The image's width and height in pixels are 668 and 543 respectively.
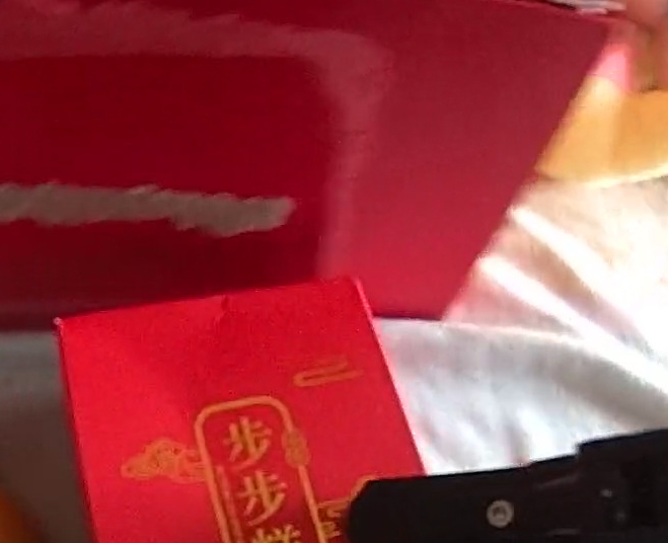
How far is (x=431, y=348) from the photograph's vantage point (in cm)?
25.0

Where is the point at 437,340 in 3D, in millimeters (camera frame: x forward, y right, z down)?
(252, 35, 23)

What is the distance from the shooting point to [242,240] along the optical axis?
203mm

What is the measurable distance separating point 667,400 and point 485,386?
7.6cm

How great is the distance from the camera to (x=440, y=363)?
0.815ft

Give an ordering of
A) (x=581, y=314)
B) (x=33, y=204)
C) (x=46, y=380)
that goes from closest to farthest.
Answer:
1. (x=33, y=204)
2. (x=46, y=380)
3. (x=581, y=314)

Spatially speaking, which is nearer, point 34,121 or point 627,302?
point 34,121

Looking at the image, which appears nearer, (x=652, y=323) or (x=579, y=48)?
(x=579, y=48)

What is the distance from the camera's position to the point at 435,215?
208 mm

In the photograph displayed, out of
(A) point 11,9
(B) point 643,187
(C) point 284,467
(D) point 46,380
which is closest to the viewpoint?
(A) point 11,9

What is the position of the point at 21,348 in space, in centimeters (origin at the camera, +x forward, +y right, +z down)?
(21.8, -9.6, 2.2)

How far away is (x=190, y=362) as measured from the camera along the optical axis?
0.521 ft

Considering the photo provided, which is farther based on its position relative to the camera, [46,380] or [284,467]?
[46,380]

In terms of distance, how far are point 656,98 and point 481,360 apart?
135 millimetres

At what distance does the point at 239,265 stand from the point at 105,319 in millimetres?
59

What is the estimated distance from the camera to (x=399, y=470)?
0.153 metres

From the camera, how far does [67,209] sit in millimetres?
180

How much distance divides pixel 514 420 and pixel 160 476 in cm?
13.7

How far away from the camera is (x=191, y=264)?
0.685 ft

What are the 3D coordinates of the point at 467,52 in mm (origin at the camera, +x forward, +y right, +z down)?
(161, 30, -49)

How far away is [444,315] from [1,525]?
158 mm

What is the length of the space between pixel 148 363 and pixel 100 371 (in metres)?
0.010

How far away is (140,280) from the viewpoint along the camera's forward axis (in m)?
0.211
